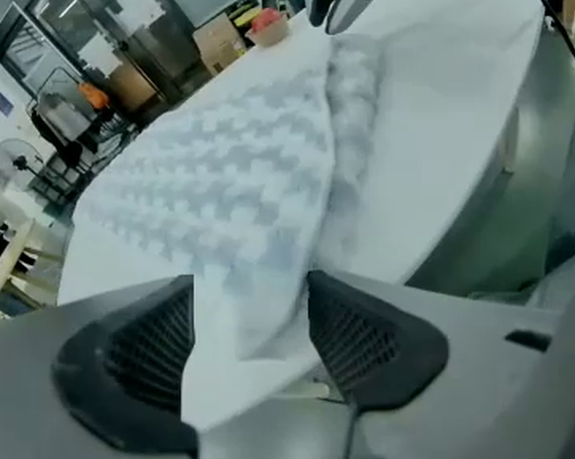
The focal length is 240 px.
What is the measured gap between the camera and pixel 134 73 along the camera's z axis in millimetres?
2488

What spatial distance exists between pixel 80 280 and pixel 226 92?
0.423m

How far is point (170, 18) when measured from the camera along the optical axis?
210.9cm

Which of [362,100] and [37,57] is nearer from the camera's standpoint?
[362,100]

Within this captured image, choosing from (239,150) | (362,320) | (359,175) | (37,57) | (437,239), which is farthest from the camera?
(37,57)

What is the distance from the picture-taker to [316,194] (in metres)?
0.201

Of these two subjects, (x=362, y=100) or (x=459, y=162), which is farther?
(x=362, y=100)

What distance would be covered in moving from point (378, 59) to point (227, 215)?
27.3cm

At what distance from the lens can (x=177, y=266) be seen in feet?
0.731

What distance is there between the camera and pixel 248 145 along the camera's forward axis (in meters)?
0.268

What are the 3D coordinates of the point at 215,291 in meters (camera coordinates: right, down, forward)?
(-0.058, 0.054, 0.201)

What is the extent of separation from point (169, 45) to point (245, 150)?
354.9cm

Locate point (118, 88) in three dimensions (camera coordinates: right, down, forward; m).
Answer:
(-2.484, -1.956, 2.550)

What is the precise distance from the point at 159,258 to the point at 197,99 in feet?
1.345

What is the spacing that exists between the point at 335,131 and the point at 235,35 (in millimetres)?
2731

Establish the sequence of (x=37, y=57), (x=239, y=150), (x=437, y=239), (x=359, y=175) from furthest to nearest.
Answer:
(x=37, y=57) → (x=239, y=150) → (x=359, y=175) → (x=437, y=239)

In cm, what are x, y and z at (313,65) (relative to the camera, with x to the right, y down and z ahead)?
(4.9, -24.7, 31.5)

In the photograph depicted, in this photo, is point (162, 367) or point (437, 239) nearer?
point (162, 367)

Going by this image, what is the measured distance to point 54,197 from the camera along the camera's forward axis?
2921mm

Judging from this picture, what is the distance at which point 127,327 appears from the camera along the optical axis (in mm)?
58

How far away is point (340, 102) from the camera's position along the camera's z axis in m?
0.242

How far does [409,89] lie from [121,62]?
3.840 m

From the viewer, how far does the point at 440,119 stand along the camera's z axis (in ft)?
0.604
